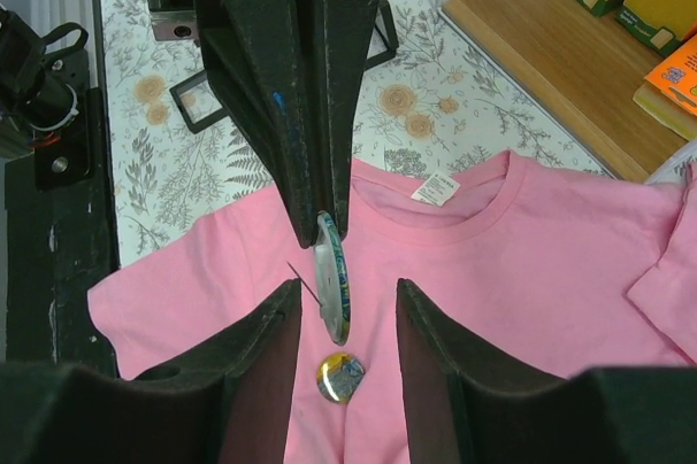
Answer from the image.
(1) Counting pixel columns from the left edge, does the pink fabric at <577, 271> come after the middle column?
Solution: Yes.
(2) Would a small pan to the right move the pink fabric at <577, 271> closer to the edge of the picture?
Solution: No.
